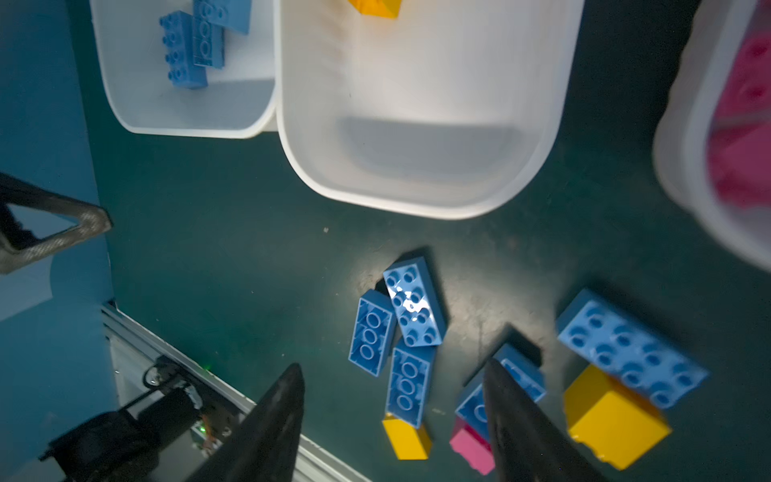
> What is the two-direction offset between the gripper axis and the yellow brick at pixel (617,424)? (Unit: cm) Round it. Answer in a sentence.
It's 14 cm right and 8 cm down in the gripper's frame.
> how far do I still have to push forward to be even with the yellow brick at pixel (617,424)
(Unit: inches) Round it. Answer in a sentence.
In the pointing direction, the distance still to close between the jaws and the yellow brick at pixel (617,424) is 1 in.
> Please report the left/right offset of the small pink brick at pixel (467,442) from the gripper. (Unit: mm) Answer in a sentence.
To be in line with the small pink brick at pixel (467,442), the fingertips should slide 62 mm right.
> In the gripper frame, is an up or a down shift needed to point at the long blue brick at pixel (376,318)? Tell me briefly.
Move the gripper down.
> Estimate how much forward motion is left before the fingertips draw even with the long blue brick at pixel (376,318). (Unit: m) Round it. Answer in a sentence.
Ignoring sideways offset, the long blue brick at pixel (376,318) is ahead of the fingertips along the gripper's pointing direction by 0.12 m.
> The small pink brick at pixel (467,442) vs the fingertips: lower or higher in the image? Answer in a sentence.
The small pink brick at pixel (467,442) is lower in the image.
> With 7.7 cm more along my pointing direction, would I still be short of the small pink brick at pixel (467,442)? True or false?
False.
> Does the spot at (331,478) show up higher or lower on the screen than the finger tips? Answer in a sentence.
In the photo, the spot at (331,478) appears lower than the finger tips.
